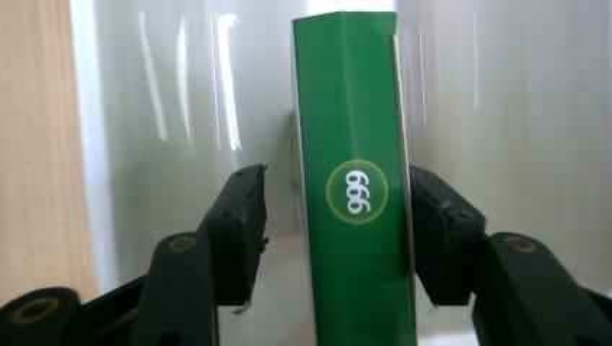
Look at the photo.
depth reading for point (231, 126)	22.0cm
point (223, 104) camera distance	21.9cm
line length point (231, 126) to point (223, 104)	1.6cm
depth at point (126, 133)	21.4cm
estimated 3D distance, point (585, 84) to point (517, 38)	5.8cm
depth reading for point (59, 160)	21.5cm
